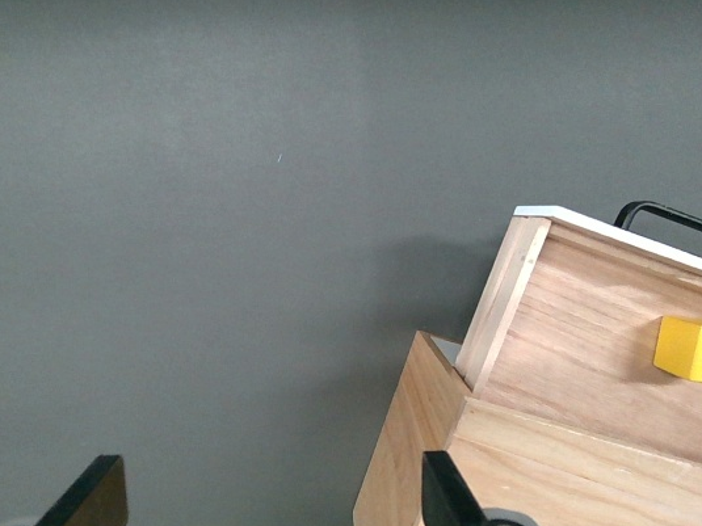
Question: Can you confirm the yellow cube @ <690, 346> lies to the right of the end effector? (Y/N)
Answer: Y.

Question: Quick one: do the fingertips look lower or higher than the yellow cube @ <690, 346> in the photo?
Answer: Lower.

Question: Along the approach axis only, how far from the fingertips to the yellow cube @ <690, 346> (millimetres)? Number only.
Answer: 277

